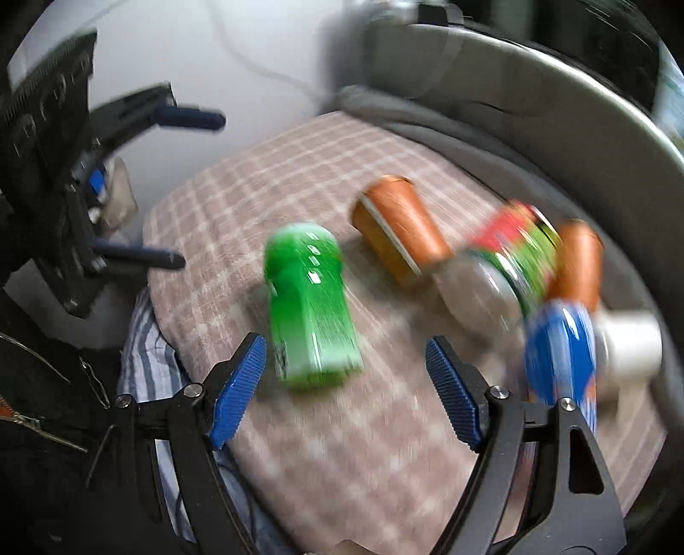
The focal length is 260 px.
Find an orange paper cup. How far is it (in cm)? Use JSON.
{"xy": [400, 229], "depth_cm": 20.0}
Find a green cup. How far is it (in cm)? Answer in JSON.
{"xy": [310, 301], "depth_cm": 16.7}
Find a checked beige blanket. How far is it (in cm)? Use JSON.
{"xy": [240, 201], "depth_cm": 31.8}
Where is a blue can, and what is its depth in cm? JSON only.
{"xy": [560, 350], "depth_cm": 12.7}
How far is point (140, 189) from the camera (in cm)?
38.3
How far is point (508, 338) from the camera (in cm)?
19.3
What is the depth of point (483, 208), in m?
0.281
